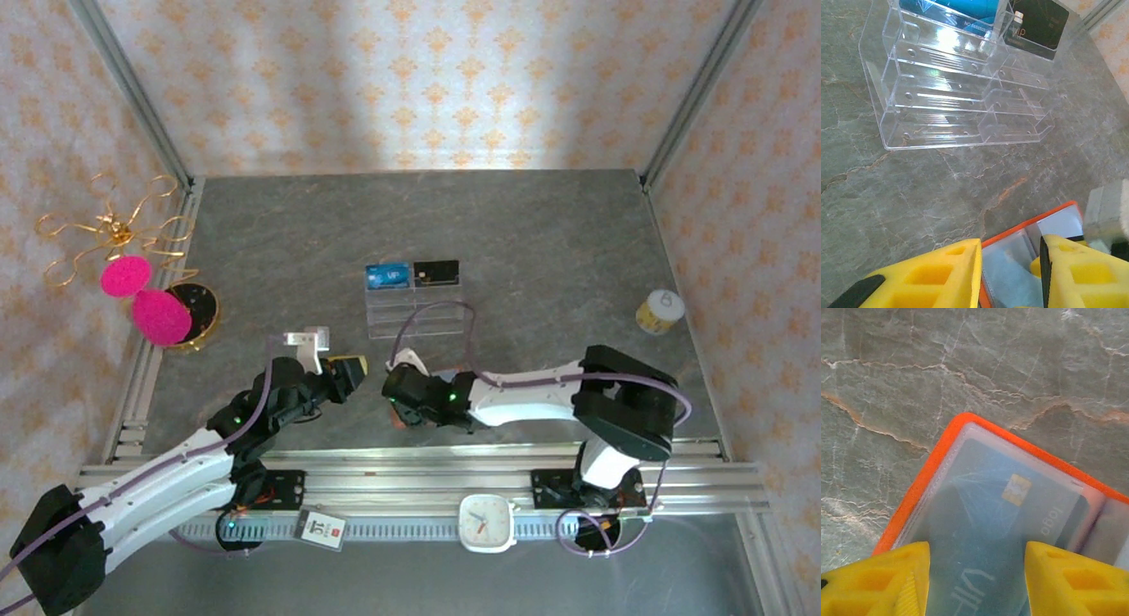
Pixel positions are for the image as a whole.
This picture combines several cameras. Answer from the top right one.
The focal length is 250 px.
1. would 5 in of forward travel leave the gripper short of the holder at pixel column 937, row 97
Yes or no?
Yes
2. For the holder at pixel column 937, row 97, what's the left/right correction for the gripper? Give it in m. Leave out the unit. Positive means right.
-0.069
